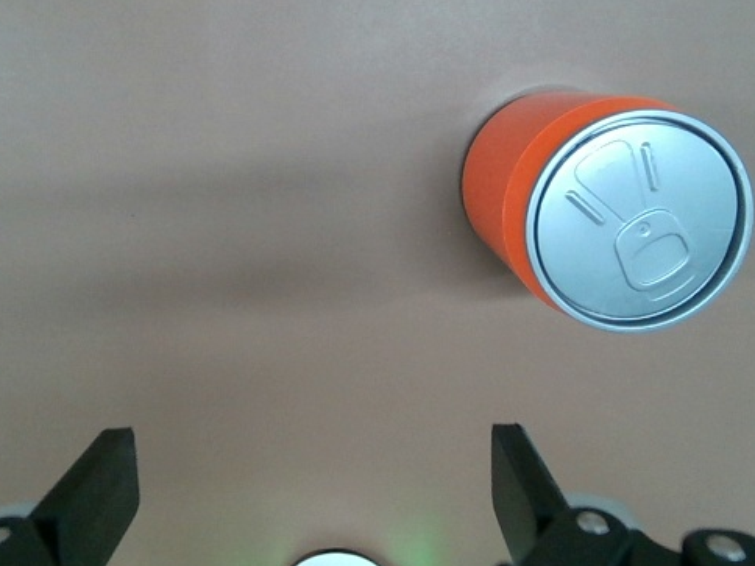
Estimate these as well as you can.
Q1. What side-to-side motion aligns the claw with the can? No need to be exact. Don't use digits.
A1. Right one hundred ninety-five millimetres.

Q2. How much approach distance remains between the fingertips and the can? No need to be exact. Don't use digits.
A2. Two hundred sixty-six millimetres.

